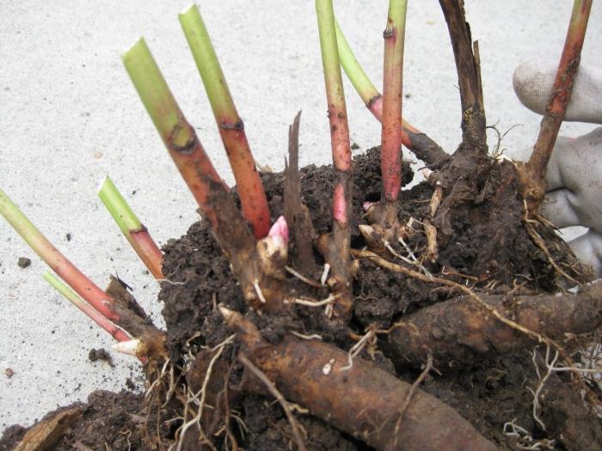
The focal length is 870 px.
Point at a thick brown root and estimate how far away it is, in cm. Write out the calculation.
Pixel: (356, 393)
Opposite edges: (222, 311), (495, 447)
Size in the image = sqrt((495 - 222)^2 + (447 - 311)^2) = 305 px
Actual size ≈ 12.7 cm
Depth = focal length * actual size / size in the image = 870 * 12.7 / 305 = 36.2 cm
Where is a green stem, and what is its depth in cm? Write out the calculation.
Pixel: (227, 122)
Opposite edges: (189, 9), (265, 235)
Size in the image = sqrt((265 - 189)^2 + (235 - 9)^2) = 238 px
Actual size ≈ 9.4 cm
Depth = focal length * actual size / size in the image = 870 * 9.4 / 238 = 34.4 cm
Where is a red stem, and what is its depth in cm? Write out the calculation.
Pixel: (392, 112)
Opposite edges: (390, 19), (390, 199)
Size in the image = 199 - 19 = 180 px
Actual size ≈ 8.4 cm
Depth = focal length * actual size / size in the image = 870 * 8.4 / 180 = 40.6 cm
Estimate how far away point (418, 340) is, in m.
0.39
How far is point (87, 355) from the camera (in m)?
0.53
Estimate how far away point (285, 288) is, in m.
0.37
